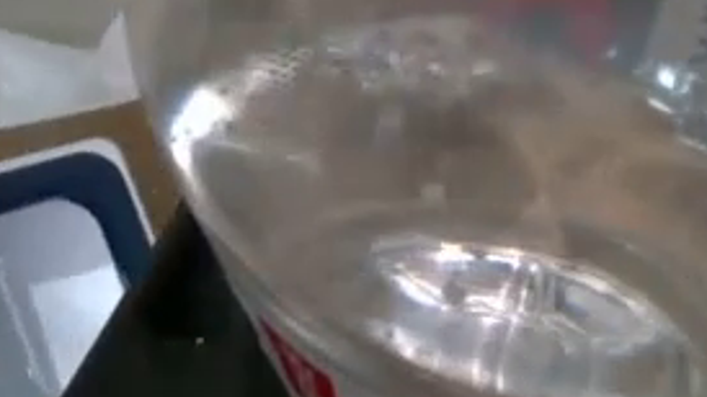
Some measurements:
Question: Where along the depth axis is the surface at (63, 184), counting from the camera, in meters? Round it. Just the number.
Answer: 0.26

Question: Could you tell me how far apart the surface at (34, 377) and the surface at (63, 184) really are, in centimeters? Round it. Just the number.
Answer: 5

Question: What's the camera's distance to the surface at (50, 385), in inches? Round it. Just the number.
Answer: 10

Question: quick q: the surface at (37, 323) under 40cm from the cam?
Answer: yep

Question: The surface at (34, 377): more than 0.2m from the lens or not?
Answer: yep

